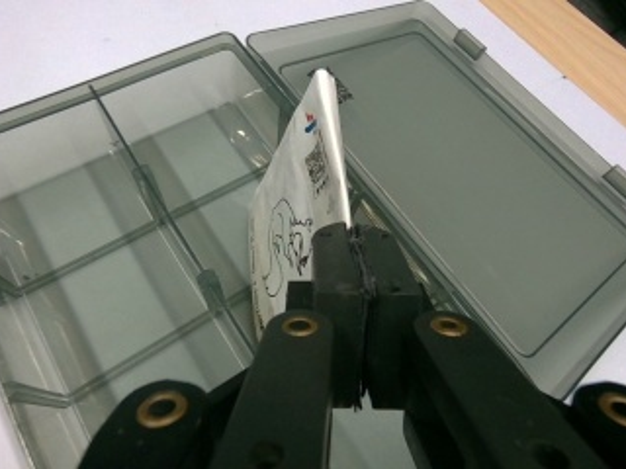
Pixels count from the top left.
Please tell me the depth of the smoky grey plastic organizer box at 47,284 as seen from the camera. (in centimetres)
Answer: roughly 17.0 cm
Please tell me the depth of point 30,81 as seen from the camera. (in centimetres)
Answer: roughly 21.4 cm
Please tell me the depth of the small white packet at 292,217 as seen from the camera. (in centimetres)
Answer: roughly 12.9 cm
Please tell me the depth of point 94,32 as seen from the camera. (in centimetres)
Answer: roughly 23.4 cm
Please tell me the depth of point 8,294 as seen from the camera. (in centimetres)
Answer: roughly 16.0 cm
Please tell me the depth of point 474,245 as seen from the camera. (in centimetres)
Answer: roughly 19.8 cm
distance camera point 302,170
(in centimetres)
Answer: roughly 12.3 cm
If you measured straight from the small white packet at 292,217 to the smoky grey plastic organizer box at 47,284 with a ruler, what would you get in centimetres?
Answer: roughly 11.2 cm
